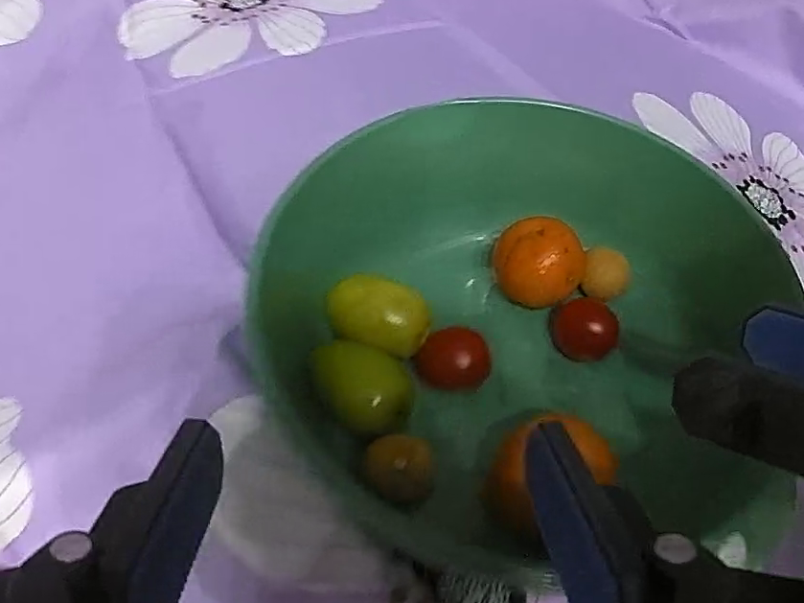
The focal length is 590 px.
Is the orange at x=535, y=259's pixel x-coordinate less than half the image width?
no
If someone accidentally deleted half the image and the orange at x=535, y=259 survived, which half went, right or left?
left
